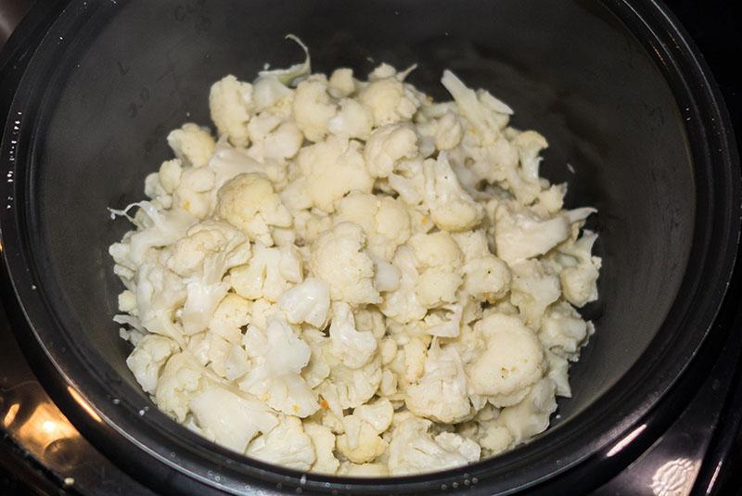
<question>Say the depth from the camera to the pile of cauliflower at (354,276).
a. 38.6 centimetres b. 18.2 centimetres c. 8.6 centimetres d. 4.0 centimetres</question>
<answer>a</answer>
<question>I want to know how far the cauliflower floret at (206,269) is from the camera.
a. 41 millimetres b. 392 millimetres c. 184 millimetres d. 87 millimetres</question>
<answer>b</answer>
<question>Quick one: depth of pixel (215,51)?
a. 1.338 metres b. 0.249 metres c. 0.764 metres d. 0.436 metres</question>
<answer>d</answer>
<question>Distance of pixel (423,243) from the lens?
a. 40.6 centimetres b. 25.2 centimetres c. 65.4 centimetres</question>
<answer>a</answer>
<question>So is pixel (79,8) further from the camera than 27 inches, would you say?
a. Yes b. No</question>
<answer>b</answer>
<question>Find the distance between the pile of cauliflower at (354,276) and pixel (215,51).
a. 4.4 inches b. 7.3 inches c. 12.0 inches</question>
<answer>a</answer>
